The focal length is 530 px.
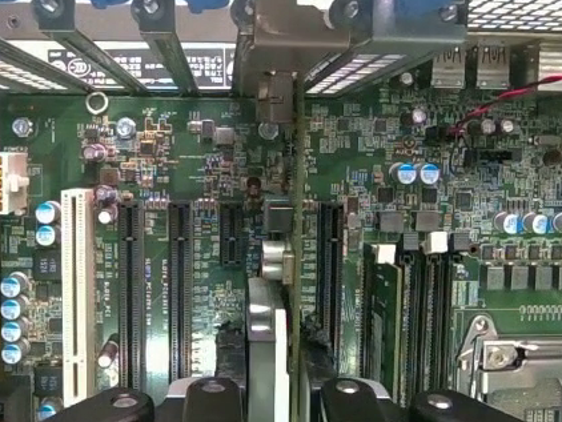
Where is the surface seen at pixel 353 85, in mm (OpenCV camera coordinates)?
(25, -44, 184)

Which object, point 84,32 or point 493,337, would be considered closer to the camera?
point 84,32

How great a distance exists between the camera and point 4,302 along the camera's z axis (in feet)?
0.668

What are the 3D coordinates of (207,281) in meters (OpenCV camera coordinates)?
(-0.031, 0.029, 0.220)

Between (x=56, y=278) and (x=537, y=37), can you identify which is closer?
(x=537, y=37)

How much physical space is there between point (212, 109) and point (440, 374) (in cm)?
14.9

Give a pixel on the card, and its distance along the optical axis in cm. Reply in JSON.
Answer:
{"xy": [268, 393], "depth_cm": 14.9}

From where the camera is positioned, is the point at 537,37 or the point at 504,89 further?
the point at 504,89

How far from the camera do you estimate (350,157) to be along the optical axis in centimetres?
22.0

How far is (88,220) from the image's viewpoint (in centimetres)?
20.3

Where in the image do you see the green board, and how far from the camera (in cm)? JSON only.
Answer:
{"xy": [460, 193], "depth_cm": 22.6}

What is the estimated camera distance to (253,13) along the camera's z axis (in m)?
0.105

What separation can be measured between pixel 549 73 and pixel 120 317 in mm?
192

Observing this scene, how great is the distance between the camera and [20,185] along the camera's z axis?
195mm

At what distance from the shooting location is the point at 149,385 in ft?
0.725

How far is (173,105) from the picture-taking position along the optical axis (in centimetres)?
21.1

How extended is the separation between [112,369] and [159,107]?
4.37 inches

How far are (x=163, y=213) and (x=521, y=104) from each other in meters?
0.157

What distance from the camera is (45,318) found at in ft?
0.700
